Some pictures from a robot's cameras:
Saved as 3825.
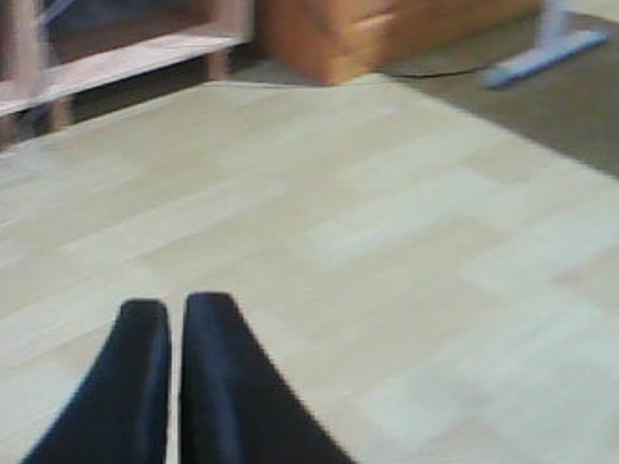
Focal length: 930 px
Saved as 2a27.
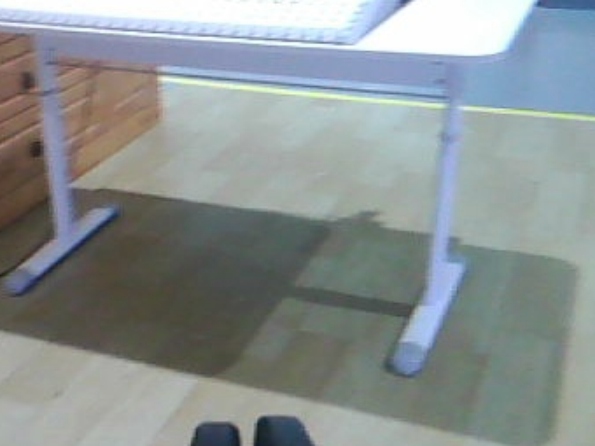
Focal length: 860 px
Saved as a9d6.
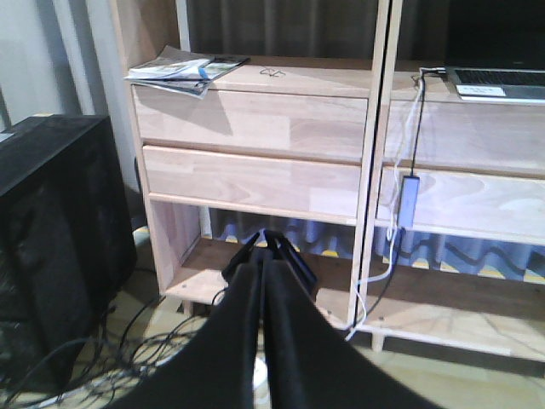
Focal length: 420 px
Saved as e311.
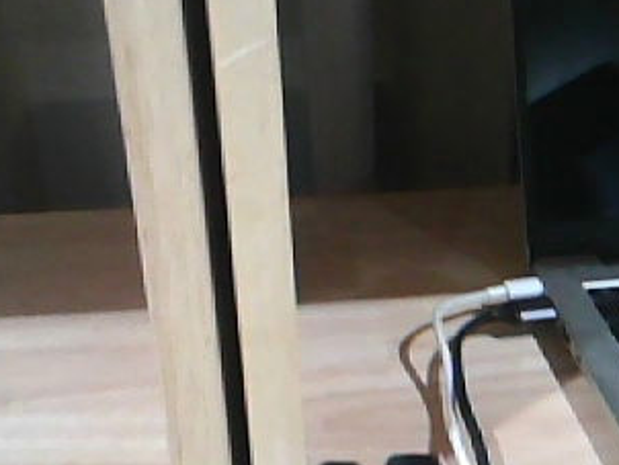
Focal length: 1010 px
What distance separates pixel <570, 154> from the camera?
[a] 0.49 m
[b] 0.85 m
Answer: [a]
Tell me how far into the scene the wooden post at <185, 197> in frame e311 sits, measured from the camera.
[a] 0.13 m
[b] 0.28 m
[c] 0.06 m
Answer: [b]
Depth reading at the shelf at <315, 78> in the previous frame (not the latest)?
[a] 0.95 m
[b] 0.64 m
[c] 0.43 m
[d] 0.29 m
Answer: [a]
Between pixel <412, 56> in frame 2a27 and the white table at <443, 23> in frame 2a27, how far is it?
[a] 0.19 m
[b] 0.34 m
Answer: [a]
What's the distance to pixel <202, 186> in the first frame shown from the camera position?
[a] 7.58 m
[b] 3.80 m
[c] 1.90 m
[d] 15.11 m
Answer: [c]
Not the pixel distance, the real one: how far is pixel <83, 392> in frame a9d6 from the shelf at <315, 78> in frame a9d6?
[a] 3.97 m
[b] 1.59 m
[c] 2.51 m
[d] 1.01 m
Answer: [d]
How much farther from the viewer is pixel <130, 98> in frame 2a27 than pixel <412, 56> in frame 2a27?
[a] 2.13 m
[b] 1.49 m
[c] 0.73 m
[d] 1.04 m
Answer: [b]
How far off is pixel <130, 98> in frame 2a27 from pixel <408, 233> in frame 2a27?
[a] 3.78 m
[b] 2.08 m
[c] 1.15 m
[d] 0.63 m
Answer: [c]
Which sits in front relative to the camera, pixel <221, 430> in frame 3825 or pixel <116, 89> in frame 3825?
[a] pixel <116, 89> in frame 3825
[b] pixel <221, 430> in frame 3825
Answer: [b]
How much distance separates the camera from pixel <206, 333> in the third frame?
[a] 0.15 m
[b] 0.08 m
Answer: [b]
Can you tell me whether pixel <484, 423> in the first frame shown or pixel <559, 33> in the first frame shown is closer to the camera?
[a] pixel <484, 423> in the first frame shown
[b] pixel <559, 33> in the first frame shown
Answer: [a]
